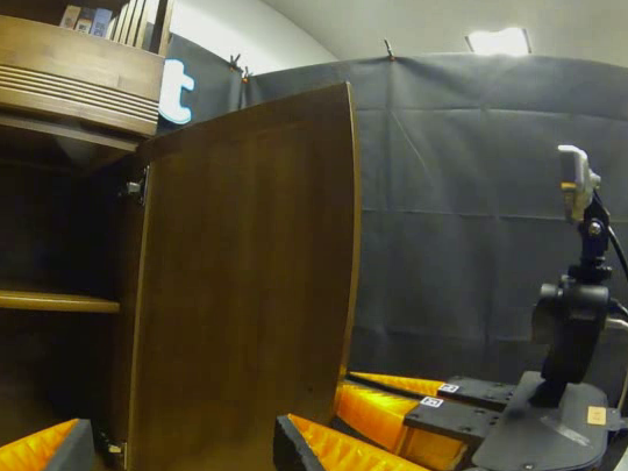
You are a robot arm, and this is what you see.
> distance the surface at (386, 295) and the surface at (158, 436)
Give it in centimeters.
84.0 cm
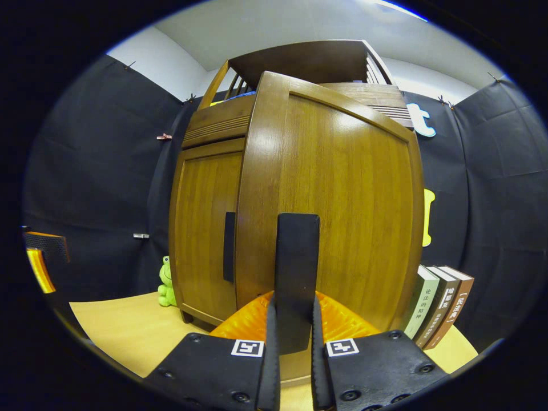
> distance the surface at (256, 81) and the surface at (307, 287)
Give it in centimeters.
97.2 cm
